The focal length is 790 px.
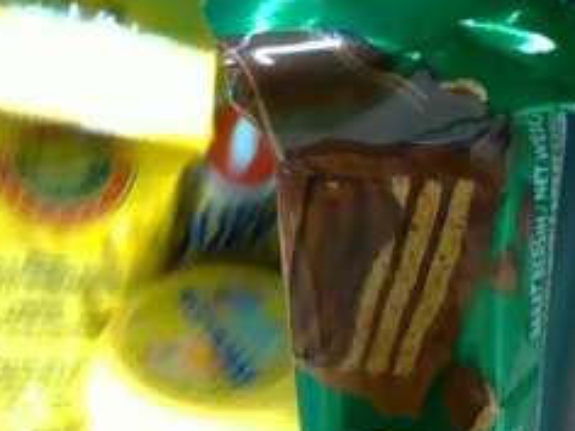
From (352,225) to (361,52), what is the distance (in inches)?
0.59

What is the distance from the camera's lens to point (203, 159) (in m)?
0.186

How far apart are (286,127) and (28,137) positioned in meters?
0.124

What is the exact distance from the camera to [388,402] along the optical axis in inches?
2.70

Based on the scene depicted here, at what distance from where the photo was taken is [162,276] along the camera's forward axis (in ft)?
0.610

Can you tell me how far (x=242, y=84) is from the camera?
73 mm

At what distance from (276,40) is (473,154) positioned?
0.020 m

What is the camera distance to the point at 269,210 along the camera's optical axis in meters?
0.194

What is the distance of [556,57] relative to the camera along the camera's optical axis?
0.229 ft

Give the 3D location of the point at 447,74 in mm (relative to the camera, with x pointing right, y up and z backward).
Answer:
(14, 12, -68)

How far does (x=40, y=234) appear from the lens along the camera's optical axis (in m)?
0.175

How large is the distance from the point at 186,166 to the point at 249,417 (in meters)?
0.059

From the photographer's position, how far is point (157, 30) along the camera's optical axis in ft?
0.564

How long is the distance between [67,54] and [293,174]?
0.385 feet

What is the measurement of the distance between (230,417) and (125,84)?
2.89 inches

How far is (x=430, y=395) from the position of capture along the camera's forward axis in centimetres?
6.8

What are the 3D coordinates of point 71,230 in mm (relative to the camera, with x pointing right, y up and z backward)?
(-45, -3, -177)

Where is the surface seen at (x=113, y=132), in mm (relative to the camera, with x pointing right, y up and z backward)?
(-37, 18, -181)
